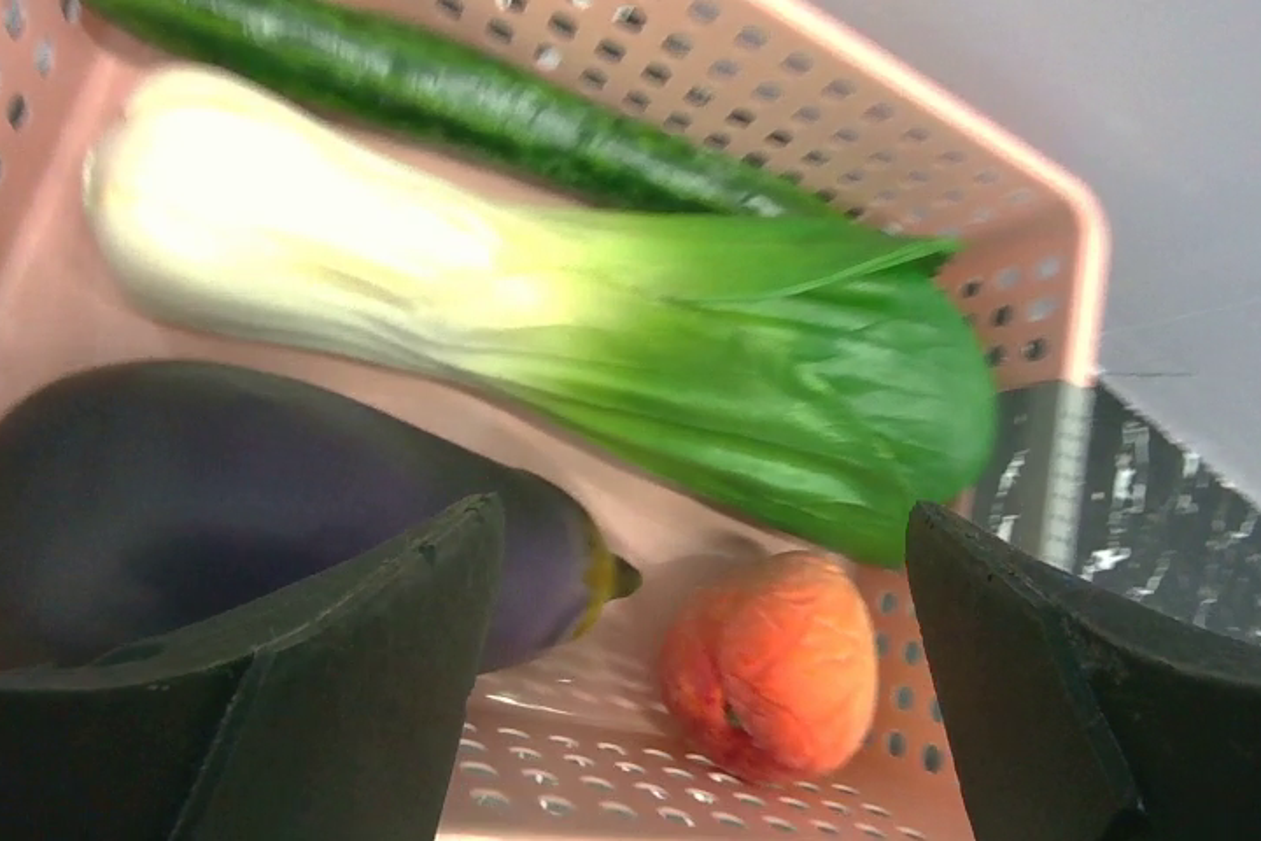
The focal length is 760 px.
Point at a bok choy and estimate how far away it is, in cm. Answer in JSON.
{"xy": [750, 349], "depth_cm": 23.0}
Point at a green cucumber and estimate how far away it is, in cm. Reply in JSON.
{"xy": [363, 65], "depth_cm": 21.6}
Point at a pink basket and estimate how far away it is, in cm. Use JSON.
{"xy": [755, 77], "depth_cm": 23.3}
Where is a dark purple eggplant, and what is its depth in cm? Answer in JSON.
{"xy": [193, 480], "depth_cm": 15.8}
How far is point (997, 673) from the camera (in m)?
0.103
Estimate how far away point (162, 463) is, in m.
0.156
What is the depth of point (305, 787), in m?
0.079
